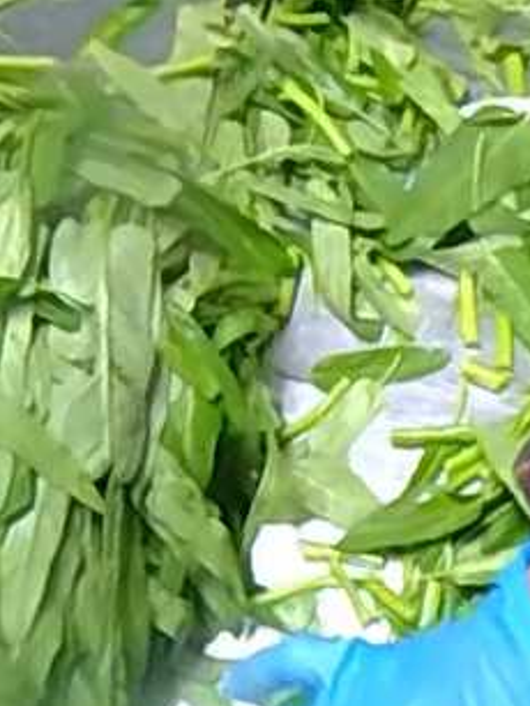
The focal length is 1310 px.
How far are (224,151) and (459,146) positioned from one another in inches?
4.70

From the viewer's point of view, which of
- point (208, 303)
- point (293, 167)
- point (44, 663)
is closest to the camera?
point (44, 663)

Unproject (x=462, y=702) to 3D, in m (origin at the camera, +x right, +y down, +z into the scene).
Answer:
(0.050, 0.089, 0.326)

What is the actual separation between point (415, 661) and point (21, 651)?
136mm

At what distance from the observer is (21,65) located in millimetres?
659

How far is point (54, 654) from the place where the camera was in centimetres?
42.4

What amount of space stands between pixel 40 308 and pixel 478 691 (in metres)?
0.212

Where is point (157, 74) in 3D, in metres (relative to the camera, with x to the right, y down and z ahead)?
(-0.053, -0.139, 0.670)

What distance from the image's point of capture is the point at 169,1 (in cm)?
71.4

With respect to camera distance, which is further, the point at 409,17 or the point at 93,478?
the point at 409,17

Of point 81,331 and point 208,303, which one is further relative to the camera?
point 208,303

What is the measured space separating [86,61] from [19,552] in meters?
0.348

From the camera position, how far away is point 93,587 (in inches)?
17.52

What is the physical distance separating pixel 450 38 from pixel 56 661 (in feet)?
1.314

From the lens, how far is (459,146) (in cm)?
60.6

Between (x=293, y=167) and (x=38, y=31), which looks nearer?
(x=293, y=167)

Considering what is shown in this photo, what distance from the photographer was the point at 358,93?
2.128 ft

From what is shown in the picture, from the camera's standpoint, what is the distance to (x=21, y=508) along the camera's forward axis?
432mm

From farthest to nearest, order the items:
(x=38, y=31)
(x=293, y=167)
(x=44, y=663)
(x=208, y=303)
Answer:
(x=38, y=31) → (x=293, y=167) → (x=208, y=303) → (x=44, y=663)

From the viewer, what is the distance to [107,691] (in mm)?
442

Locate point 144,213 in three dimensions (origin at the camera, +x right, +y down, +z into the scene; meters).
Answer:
(-0.045, -0.052, 0.499)

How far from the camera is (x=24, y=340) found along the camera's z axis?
0.450 m

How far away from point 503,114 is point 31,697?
1.169ft
